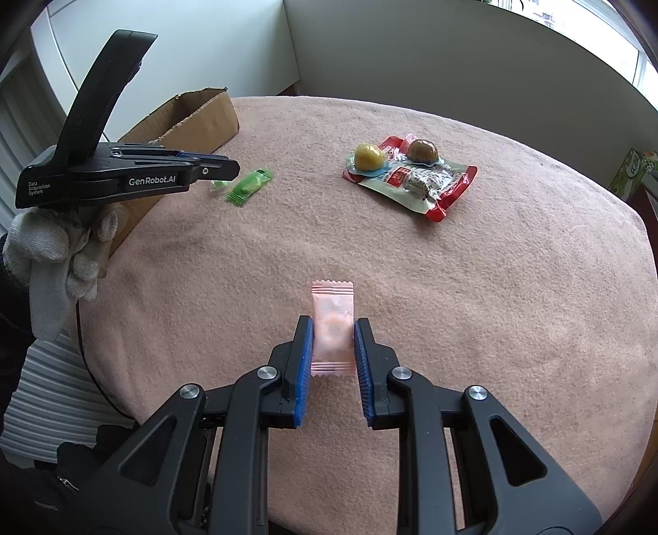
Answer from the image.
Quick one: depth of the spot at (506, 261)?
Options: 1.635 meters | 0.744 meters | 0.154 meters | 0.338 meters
0.154 meters
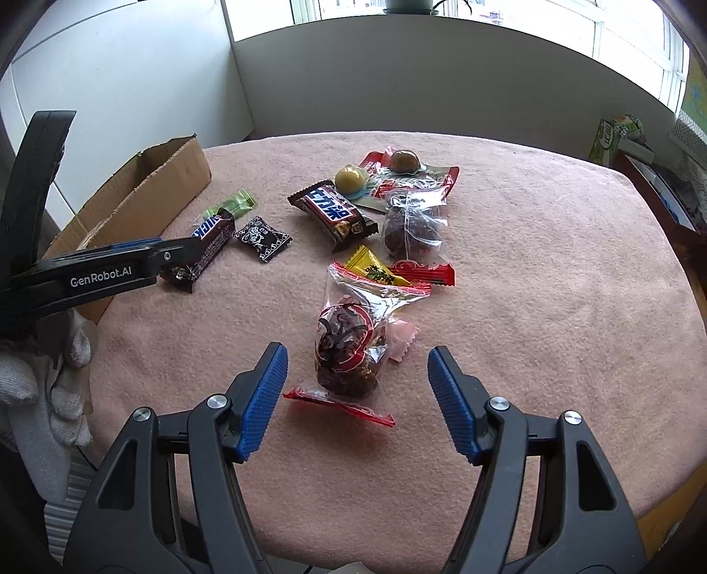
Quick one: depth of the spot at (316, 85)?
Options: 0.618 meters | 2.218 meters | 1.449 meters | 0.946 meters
0.618 meters
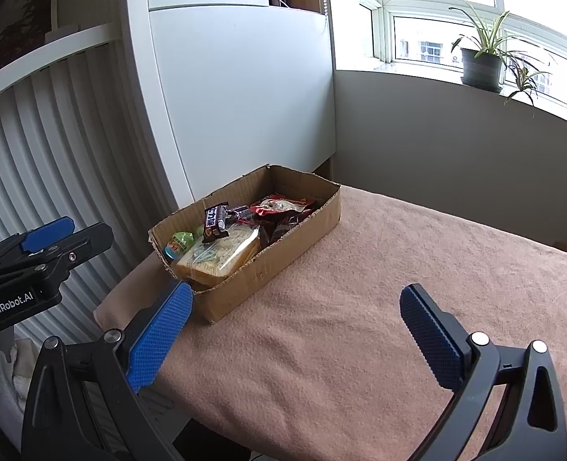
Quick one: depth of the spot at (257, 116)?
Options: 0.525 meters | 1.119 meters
0.525 meters
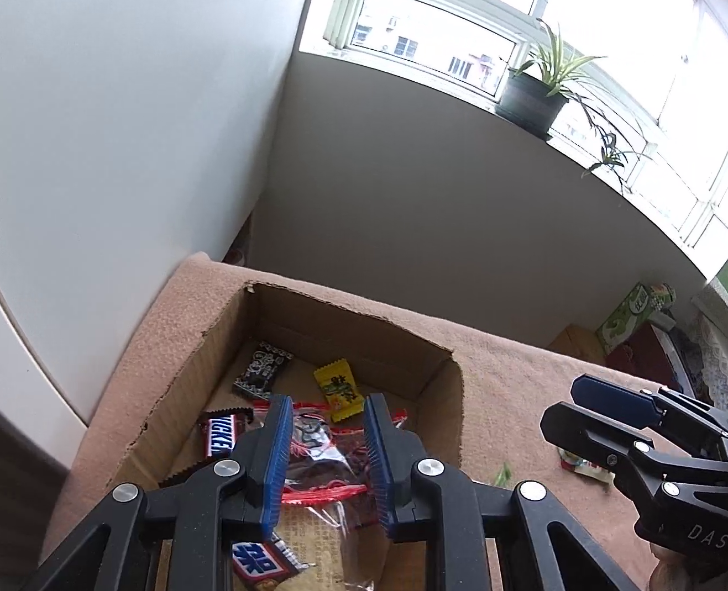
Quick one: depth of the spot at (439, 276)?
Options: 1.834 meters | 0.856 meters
0.856 meters
